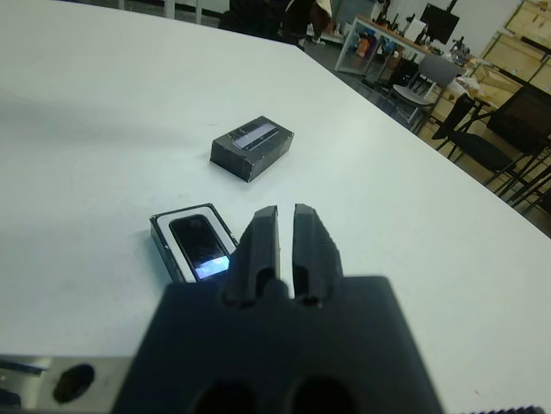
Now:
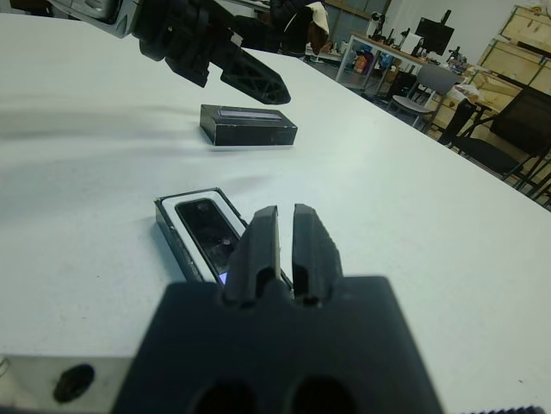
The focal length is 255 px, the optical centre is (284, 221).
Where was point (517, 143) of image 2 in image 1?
[512, 141]
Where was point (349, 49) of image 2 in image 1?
[353, 32]
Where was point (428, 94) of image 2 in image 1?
[429, 84]
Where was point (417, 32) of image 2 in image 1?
[422, 18]
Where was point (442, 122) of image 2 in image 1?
[441, 115]
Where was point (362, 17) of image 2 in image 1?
out of view
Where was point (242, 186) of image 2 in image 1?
[234, 196]
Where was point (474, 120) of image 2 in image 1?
[472, 115]
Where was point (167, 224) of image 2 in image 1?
[161, 243]
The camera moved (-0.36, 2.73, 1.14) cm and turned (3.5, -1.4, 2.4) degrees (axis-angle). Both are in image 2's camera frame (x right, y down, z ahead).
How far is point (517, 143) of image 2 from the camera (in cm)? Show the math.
Same point in image 1: (512, 141)
Lens distortion: small
With the camera's turn undone = (512, 141) rotated by (-3.5, 1.4, -2.4) degrees = (516, 147)
Disparity in y = 147 - 143 = 4 px, too small to triangulate
Depth by eye ≈ 228.4 cm
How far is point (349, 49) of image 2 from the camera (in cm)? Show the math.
Same point in image 1: (353, 32)
Lens distortion: small
With the camera's turn undone = (353, 32) rotated by (-3.5, 1.4, -2.4) degrees = (349, 51)
Disparity in y = 51 - 49 = 2 px, too small to triangulate
Depth by eye ≈ 467.2 cm
